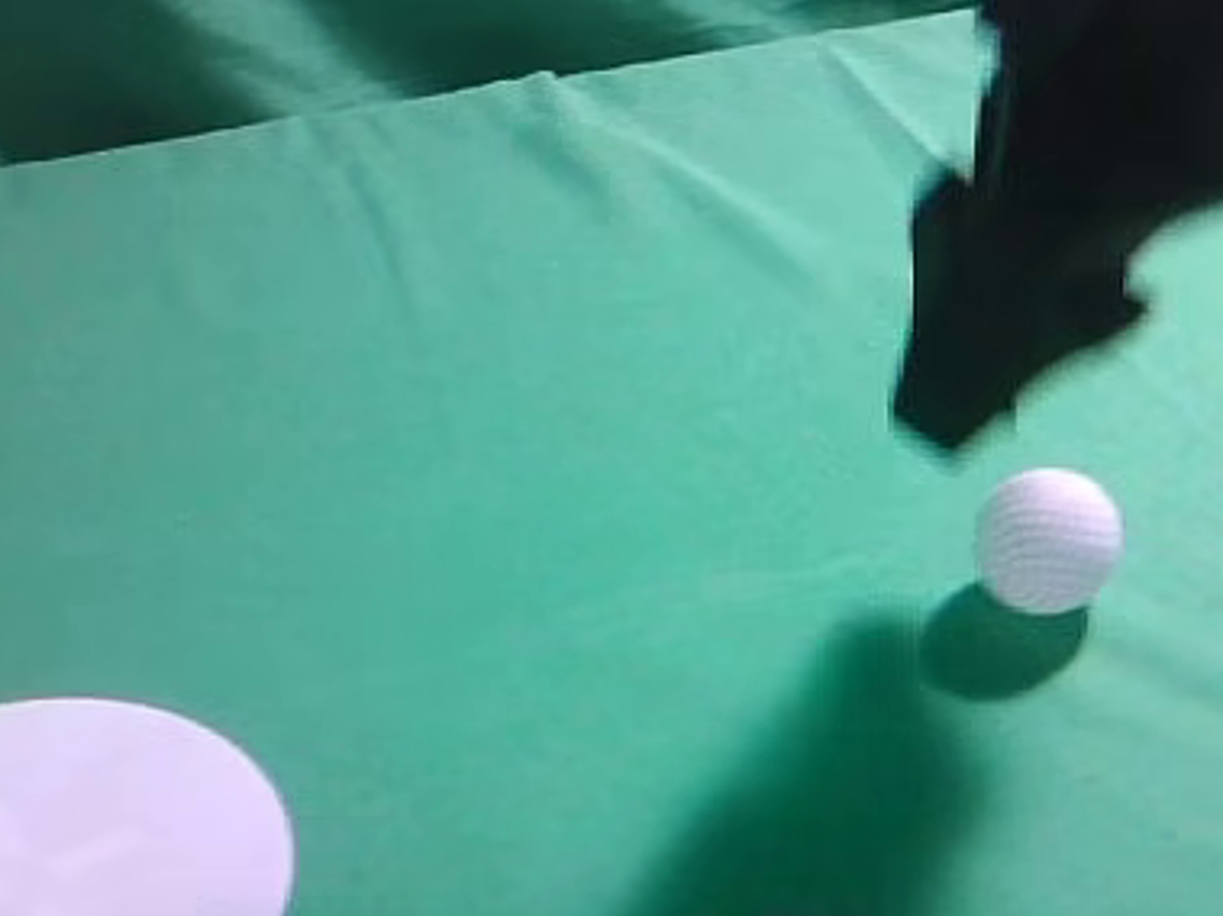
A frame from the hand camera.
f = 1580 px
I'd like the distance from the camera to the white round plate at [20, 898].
37.1 centimeters
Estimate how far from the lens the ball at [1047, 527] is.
42.0 centimeters
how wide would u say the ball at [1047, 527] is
3.7 centimeters
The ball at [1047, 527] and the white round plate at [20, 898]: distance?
26.9 centimeters
